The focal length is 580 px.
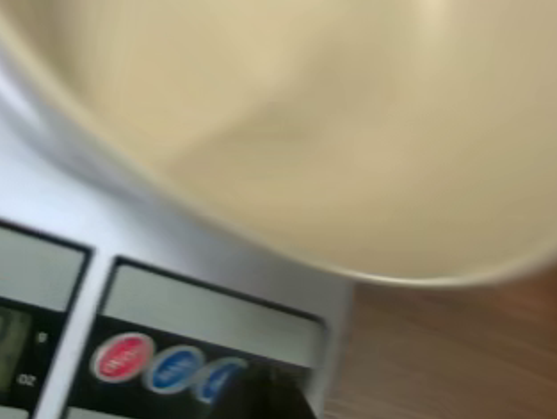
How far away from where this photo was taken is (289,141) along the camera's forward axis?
0.492 ft

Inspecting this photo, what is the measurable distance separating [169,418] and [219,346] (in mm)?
22

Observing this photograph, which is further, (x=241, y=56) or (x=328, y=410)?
(x=328, y=410)

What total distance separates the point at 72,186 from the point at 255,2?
0.069 metres

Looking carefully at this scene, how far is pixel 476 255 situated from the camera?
102mm

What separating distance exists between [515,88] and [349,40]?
47mm

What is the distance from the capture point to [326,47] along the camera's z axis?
161 millimetres

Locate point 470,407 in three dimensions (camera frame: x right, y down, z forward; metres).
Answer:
(0.076, 0.078, 0.231)

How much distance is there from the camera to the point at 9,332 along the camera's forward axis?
5.32 inches

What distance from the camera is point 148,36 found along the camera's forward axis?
0.142 metres

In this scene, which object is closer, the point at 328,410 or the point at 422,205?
the point at 422,205

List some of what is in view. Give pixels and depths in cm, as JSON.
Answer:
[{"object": "round buttons", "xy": [164, 368], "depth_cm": 15.3}, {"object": "glossy white round bowl", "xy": [374, 52], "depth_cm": 16.5}]

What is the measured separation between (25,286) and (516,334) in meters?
0.199

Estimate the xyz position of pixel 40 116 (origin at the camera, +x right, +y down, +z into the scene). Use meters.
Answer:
(-0.055, -0.021, 0.132)

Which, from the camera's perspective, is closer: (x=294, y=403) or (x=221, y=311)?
(x=294, y=403)

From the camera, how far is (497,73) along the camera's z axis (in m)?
0.154

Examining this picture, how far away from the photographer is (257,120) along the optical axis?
150 millimetres

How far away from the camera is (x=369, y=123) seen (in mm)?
159
